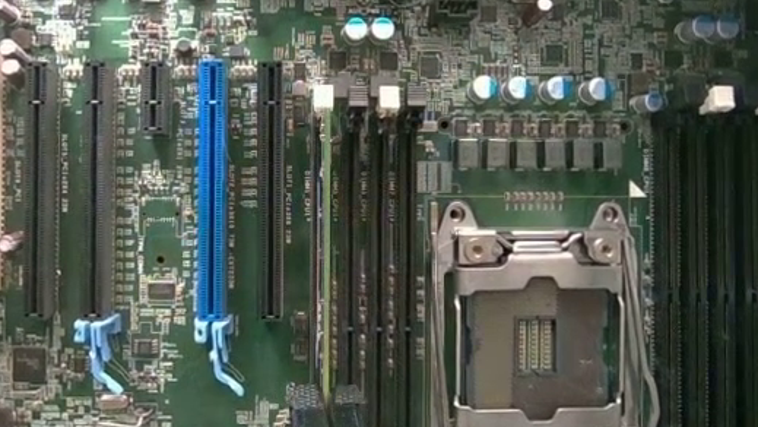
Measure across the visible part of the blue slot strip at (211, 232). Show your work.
Physical span ≈ 11.0 cm
Opposite edges: (202, 61), (220, 382)
Span in pixels = √((220 − 202)² + (382 − 61)²) = 322 px
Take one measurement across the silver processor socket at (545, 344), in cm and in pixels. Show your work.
Physical span ≈ 7.7 cm
Opposite edges: (432, 343), (646, 345)
Span in pixels = √((646 − 432)² + (345 − 343)²) = 214 px
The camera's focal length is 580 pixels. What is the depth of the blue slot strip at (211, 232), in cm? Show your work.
Depth = focal length × physical span ÷ span in pixels = 580 × 11.0 ÷ 322 = 19.8 cm
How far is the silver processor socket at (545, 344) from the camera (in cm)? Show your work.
Depth = focal length × physical span ÷ span in pixels = 580 × 7.7 ÷ 214 = 20.9 cm
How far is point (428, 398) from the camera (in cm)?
20.7
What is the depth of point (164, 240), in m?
0.210
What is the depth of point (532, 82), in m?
0.211
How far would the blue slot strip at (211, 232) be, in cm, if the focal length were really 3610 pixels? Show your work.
Depth = focal length × physical span ÷ span in pixels = 3610 × 11.0 ÷ 322 = 123.3 cm
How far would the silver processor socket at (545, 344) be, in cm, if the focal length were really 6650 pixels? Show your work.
Depth = focal length × physical span ÷ span in pixels = 6650 × 7.7 ÷ 214 = 239.3 cm
